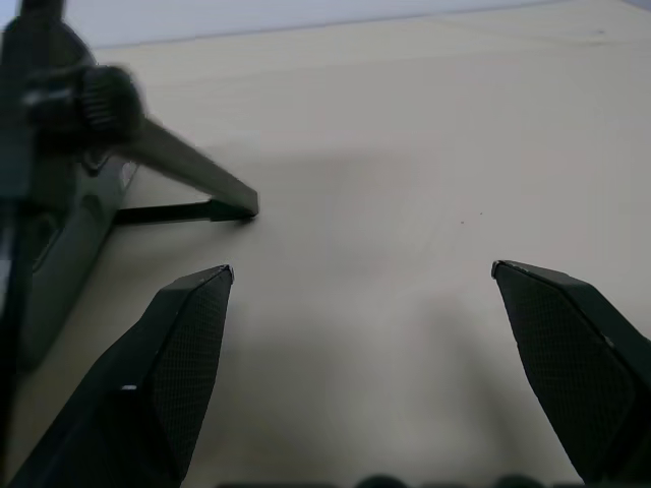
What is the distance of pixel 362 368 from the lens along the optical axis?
11.4cm

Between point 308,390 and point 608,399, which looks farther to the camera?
point 308,390

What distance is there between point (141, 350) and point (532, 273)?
0.079 metres

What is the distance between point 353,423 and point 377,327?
1.17 inches

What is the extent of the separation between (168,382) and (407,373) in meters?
0.068

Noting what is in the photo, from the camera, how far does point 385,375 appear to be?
0.112 meters

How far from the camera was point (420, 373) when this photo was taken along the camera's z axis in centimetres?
11.1

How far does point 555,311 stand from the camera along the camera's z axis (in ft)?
0.251

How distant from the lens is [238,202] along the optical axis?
145mm

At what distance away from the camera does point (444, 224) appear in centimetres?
15.9

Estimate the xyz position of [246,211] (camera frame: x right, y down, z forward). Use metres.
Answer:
(-0.030, -0.013, 0.164)

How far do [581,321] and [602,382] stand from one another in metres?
0.010

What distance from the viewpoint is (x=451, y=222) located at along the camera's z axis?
160 mm

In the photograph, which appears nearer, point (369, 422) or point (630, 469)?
point (630, 469)

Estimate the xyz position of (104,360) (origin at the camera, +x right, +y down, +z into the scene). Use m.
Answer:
(-0.034, 0.018, 0.062)

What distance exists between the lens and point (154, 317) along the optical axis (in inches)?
2.76

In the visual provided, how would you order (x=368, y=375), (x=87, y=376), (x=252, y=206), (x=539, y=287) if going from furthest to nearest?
1. (x=252, y=206)
2. (x=368, y=375)
3. (x=539, y=287)
4. (x=87, y=376)

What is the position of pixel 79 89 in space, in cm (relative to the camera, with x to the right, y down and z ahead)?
(-4.2, -2.7, 7.0)

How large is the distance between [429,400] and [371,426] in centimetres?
1.7

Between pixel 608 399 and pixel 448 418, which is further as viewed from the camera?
pixel 448 418

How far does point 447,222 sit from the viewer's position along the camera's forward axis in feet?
0.525

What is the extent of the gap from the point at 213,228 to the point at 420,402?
0.349 feet

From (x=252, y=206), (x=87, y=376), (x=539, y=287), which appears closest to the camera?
(x=87, y=376)
